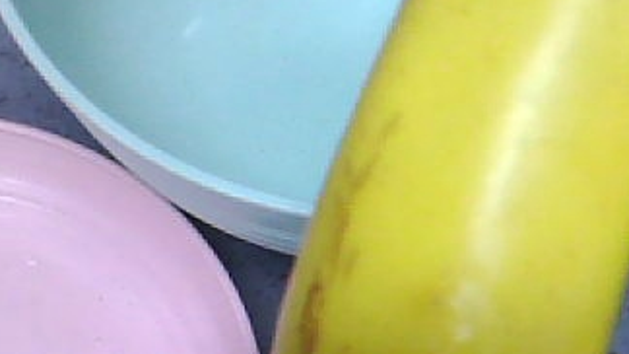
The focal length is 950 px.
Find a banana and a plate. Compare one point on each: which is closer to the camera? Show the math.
Banana: pixel (459, 284), depth ~ 10.0 cm
Plate: pixel (22, 318), depth ~ 28.2 cm
Comparison: 10.0 < 28.2
Closer to the camera: banana
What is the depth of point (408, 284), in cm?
10.1
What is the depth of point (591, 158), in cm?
10.6
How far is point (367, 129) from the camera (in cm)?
11.0
